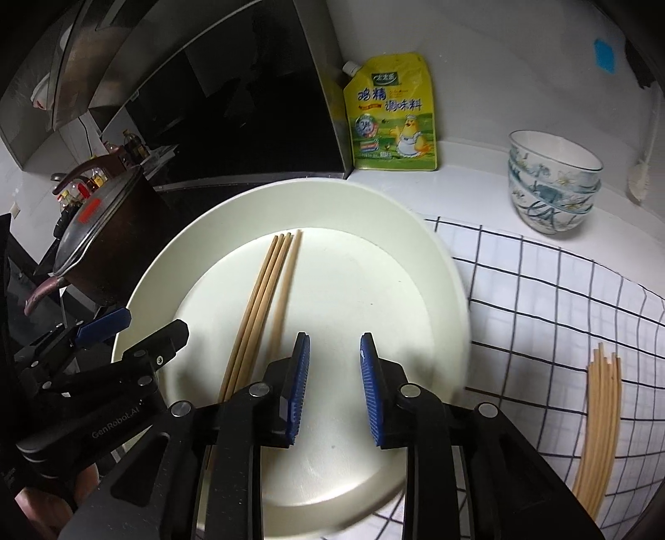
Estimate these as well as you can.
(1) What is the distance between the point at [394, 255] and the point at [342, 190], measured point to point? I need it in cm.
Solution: Estimated: 7.4 centimetres.
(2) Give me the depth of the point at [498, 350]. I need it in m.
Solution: Maybe 0.175 metres.
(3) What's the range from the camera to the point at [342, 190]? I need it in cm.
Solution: Its depth is about 21.7 centimetres.
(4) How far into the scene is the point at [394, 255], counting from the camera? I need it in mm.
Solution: Around 216 millimetres.
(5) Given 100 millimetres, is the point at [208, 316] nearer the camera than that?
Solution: No.
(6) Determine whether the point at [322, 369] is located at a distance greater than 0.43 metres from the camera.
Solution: No.
